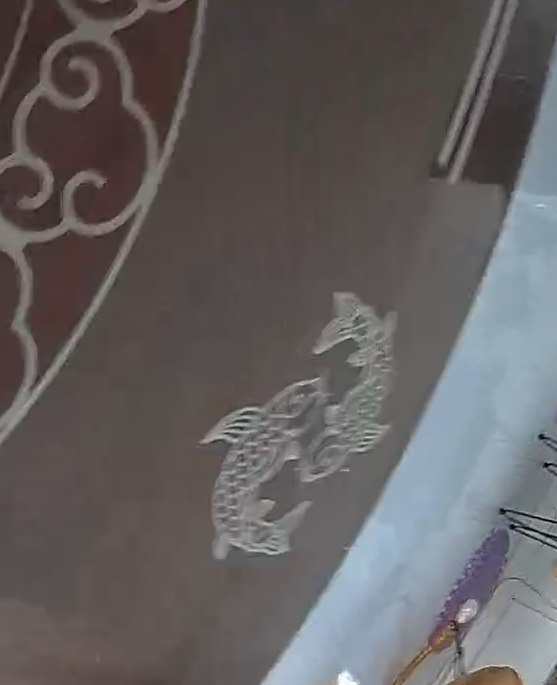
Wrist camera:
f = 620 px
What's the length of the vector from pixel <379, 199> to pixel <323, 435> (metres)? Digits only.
0.097
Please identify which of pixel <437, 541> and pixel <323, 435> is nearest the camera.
pixel <323, 435>
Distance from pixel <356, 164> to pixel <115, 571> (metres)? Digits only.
0.170
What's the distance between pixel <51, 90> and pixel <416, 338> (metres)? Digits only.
0.198
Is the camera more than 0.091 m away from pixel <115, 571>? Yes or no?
Yes
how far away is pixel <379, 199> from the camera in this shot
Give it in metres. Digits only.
0.238
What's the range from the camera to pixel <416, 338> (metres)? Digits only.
0.282
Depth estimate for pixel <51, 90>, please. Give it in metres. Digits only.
0.137
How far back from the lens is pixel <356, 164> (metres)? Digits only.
0.224
